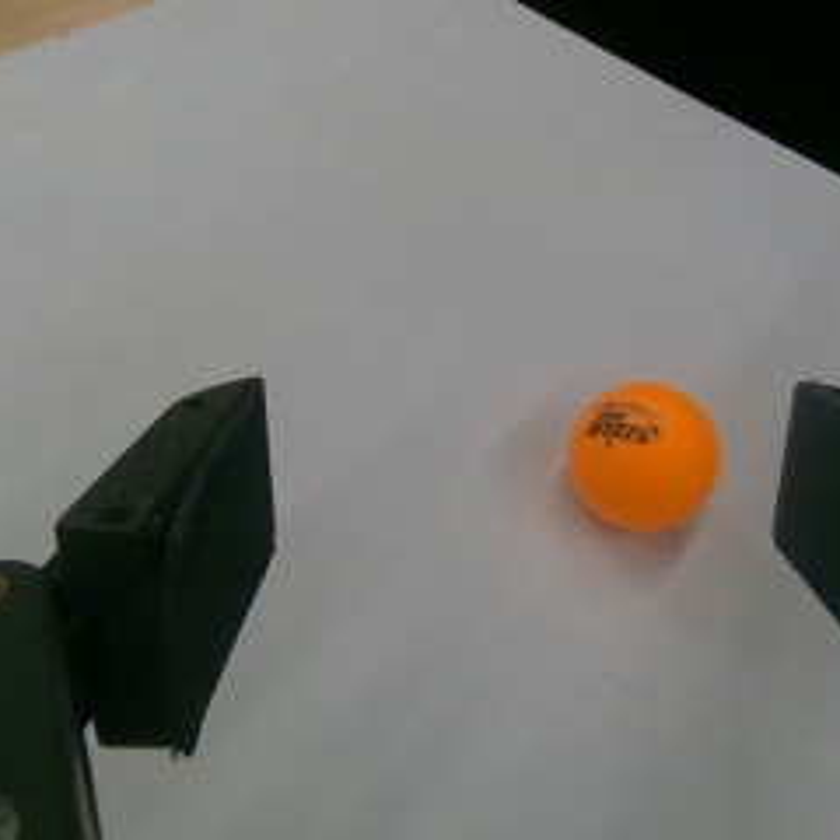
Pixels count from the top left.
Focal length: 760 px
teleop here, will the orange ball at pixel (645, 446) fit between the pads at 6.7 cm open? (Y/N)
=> Y.
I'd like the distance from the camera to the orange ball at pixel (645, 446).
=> About 18.9 cm.
